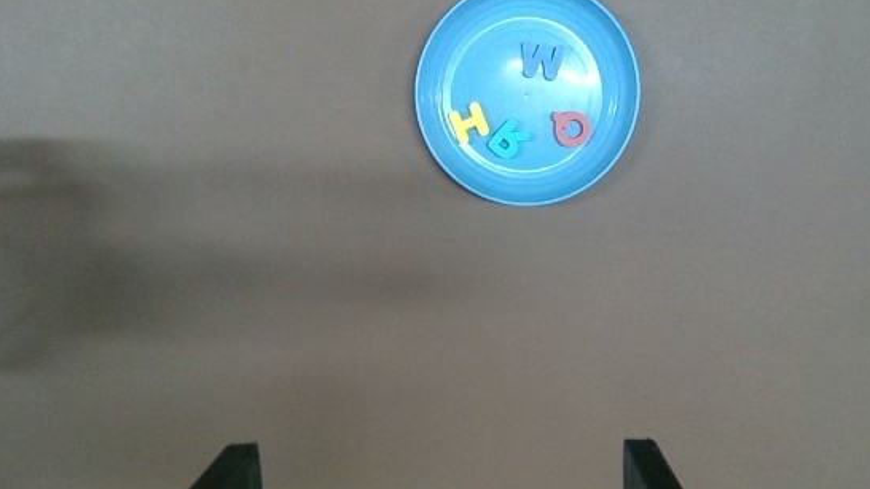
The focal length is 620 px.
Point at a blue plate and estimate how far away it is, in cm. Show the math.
Position in the image: (529, 78)
Edges: (416, 91), (639, 91)
Apparent size = 639 − 416 = 223 px
Actual size ≈ 19.7 cm
Distance from the camera = focal length × actual size / apparent size = 620 × 19.7 / 223 = 54.8 cm
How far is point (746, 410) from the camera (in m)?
0.617
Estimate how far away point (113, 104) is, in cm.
58.2
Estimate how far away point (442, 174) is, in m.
0.583
